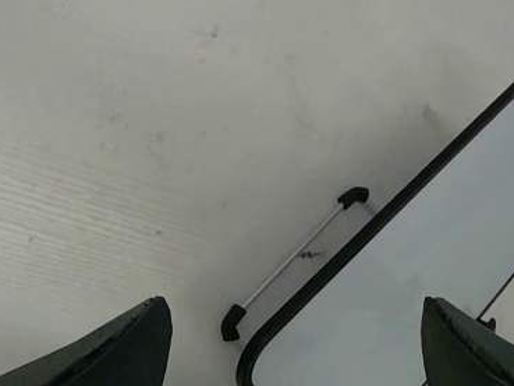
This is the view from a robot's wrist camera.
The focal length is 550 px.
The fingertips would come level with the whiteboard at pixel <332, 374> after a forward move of 4.9 cm.
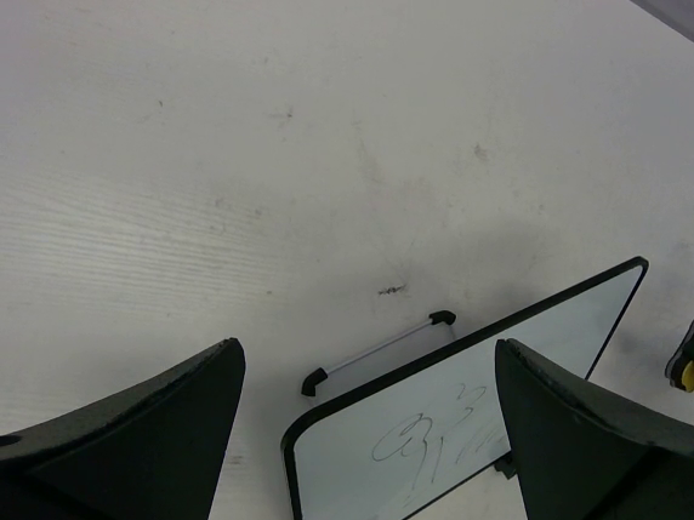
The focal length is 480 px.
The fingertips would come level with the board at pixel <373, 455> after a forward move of 2.4 cm.
